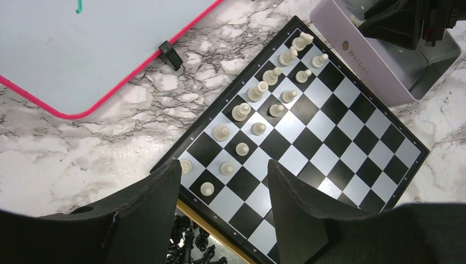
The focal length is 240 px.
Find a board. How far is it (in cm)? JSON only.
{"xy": [337, 138], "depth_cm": 32.3}
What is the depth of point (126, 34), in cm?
24.4
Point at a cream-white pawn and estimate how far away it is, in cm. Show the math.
Location: (317, 61)
Edge pixels: (313, 66), (325, 54)
Span in pixels = √((325 - 313)² + (66 - 54)²) = 17 px
Real span ≈ 2.2 cm
Distance = focal length × real span / span in pixels = 240 × 2.2 / 17 = 31.1 cm
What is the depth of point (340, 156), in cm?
32.2
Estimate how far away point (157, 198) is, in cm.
10.0
